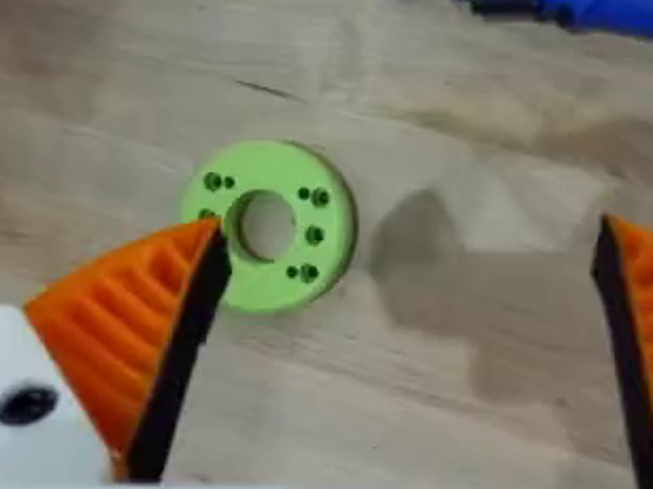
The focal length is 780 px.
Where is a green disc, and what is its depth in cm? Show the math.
Location: (252, 169)
Edges: (235, 145), (312, 299)
Size in pixels = √((312 − 235)² + (299 − 145)²) = 172 px
True size ≈ 8.8 cm
Depth = focal length × true size ÷ size in pixels = 780 × 8.8 ÷ 172 = 39.9 cm
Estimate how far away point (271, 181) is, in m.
0.396
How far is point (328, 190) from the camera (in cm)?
39.2
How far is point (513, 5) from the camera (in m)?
0.347
